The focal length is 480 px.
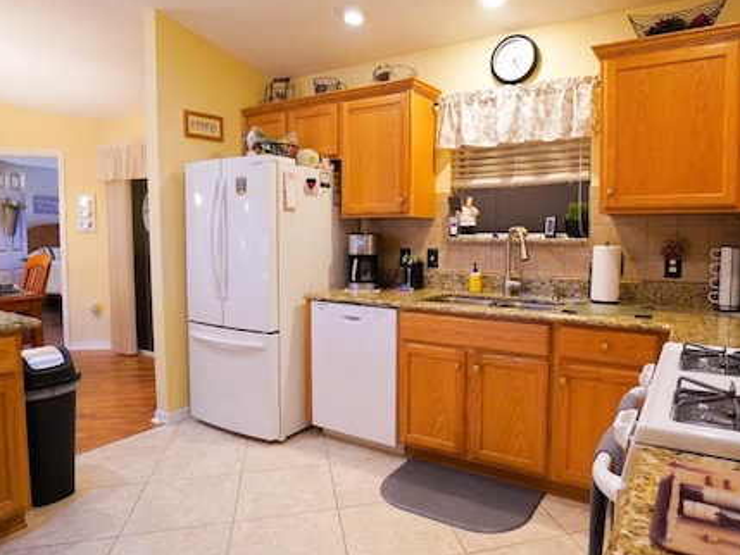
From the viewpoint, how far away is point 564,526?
6.59 feet

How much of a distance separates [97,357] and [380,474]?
3761 mm

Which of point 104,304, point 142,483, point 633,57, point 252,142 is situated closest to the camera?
point 633,57

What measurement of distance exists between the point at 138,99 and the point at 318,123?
92.9 inches

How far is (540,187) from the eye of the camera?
9.09ft

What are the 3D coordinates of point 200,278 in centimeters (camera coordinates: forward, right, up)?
(314, -103, 0)

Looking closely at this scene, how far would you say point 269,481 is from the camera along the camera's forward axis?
2529 mm

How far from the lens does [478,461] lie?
241 cm

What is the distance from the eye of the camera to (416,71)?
3125mm

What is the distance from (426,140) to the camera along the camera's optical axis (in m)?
2.97

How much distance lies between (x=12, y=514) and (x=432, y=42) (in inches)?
124

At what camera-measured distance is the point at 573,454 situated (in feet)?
6.94

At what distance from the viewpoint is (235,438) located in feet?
10.1

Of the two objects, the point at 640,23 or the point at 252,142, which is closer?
the point at 640,23

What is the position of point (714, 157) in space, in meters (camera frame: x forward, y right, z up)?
(1.95, 1.54, 0.53)

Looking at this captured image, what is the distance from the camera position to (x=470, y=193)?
302 centimetres

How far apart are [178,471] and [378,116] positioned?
2278 mm

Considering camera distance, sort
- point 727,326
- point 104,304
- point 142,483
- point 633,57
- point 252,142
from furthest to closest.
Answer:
point 104,304
point 252,142
point 142,483
point 633,57
point 727,326

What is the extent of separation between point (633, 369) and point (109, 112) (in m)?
5.31

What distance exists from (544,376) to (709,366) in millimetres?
991

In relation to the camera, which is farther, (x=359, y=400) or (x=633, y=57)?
(x=359, y=400)

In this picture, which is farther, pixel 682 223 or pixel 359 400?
pixel 359 400

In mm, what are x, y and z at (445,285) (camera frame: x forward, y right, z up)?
(3093, 508, -49)
